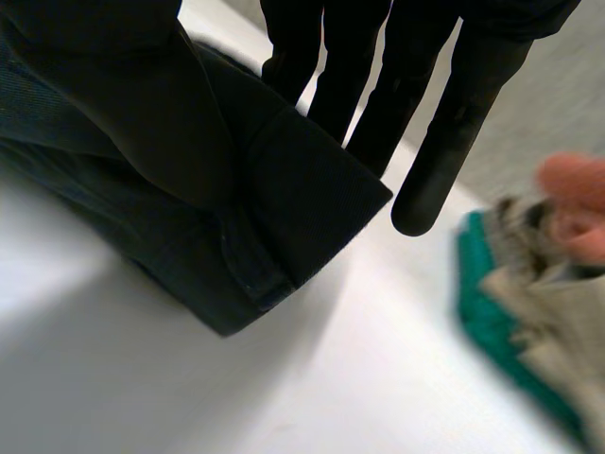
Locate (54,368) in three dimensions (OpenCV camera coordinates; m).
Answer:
(-0.082, 0.048, 0.123)

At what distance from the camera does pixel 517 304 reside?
0.243m

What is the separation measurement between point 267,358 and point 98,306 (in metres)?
0.075

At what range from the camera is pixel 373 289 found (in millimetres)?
259

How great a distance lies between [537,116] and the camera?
0.568 m

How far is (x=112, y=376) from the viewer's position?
0.430 feet

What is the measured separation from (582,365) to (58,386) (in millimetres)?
267

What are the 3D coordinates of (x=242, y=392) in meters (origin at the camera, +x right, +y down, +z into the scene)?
(-0.023, 0.070, 0.153)

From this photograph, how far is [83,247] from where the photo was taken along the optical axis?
0.525 ft

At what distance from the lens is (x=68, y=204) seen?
0.557 feet

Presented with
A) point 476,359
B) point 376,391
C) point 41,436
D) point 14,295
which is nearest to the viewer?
point 41,436

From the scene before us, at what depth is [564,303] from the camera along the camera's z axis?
21.9 cm

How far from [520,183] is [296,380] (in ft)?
1.942

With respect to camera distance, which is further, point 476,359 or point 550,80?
point 550,80

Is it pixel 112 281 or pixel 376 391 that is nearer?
pixel 112 281

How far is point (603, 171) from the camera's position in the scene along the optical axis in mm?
276

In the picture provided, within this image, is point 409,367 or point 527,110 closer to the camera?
point 409,367

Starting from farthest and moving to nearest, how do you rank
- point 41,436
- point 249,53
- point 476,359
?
1. point 249,53
2. point 476,359
3. point 41,436

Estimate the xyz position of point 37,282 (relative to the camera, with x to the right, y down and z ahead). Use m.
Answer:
(-0.099, 0.022, 0.139)

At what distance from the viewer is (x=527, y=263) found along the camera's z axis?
0.275 m

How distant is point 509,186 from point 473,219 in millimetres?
298

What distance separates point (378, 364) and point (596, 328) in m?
0.125

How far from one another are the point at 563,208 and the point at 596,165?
41 mm
